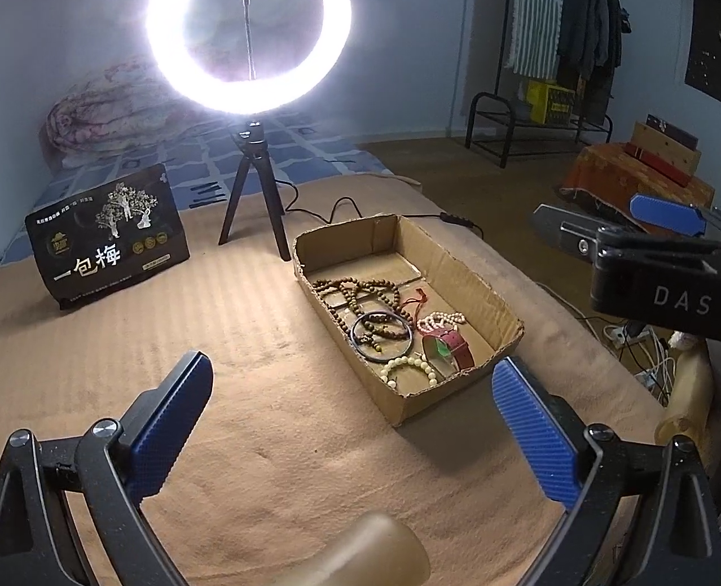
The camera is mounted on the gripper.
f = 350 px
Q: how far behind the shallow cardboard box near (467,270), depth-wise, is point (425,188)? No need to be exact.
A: 43 in
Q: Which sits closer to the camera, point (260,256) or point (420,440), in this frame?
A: Point (420,440)
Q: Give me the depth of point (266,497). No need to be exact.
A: 10 in
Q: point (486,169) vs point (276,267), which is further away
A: Point (486,169)
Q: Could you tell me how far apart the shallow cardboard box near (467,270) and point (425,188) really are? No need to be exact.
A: 47 in
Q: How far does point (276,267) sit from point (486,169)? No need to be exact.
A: 63 in
